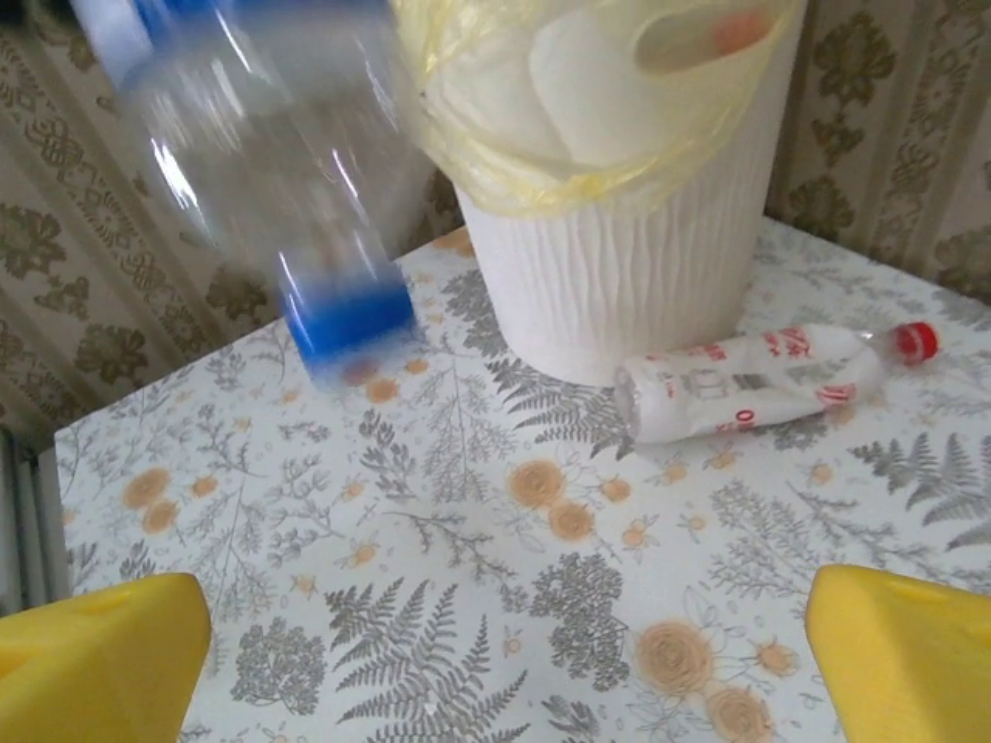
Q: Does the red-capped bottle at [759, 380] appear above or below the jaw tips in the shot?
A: The red-capped bottle at [759, 380] appears above the jaw tips in the shot.
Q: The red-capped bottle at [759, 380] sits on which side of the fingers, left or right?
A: Going by the photo, right.
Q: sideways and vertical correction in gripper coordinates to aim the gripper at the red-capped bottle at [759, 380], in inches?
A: The gripper should go 7.5 in right and 4.7 in down.
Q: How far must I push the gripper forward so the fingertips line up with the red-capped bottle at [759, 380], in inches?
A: About 12.7 in, forward only.
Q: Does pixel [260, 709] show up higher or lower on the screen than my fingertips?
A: In the picture, pixel [260, 709] appears lower than the fingertips.
